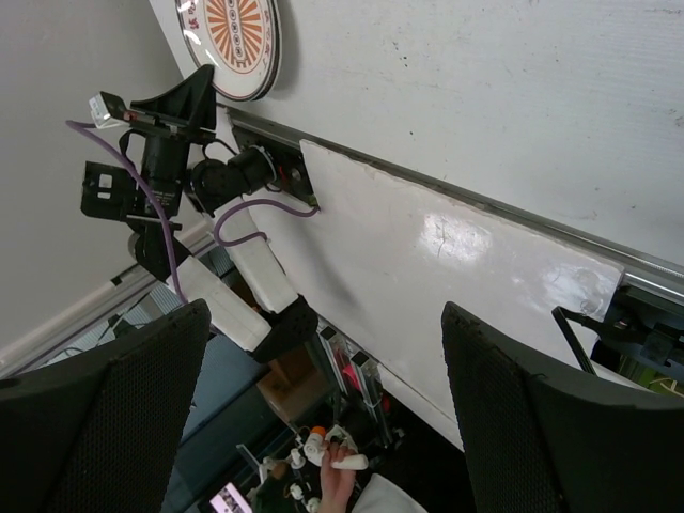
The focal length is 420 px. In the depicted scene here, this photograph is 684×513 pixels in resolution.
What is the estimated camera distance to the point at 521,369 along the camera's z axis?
0.09 meters

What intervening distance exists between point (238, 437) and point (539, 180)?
4742 millimetres

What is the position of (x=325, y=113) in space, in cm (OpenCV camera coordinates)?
(-2.0, -17.6, 49.5)

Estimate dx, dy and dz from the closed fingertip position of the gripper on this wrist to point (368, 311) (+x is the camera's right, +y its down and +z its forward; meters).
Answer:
(0.053, 0.071, 0.606)

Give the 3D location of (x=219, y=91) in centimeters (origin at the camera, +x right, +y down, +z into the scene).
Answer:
(-17.9, -25.0, 60.7)

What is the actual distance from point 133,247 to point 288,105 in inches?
10.96

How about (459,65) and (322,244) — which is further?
(322,244)

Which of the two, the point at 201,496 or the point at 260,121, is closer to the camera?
the point at 260,121

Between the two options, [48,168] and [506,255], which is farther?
[48,168]

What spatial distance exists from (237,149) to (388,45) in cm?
43.9

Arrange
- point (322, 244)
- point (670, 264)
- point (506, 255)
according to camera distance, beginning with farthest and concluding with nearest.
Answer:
point (322, 244) > point (506, 255) > point (670, 264)

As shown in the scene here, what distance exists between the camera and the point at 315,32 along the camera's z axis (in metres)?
0.42

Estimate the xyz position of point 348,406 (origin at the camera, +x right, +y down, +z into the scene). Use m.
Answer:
(0.018, 0.394, 1.144)

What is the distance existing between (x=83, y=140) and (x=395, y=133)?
64.7cm

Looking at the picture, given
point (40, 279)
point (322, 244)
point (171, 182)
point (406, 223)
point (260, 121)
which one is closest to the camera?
point (406, 223)

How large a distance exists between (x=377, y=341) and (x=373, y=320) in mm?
72

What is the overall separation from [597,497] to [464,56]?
321 mm

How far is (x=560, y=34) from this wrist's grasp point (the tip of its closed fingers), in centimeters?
23.8

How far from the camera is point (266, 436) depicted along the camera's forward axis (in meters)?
4.66

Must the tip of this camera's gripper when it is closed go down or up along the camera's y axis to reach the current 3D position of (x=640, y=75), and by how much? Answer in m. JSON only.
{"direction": "up", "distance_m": 0.124}

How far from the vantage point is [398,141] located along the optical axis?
1.400 feet

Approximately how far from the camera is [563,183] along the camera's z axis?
315mm

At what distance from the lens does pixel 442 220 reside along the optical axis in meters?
0.44

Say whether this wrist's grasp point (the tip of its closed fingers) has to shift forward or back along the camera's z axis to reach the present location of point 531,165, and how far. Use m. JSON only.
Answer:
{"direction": "forward", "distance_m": 0.177}

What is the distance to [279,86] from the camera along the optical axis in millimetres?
535

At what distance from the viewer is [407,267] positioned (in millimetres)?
553

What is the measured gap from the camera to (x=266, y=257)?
0.66 meters
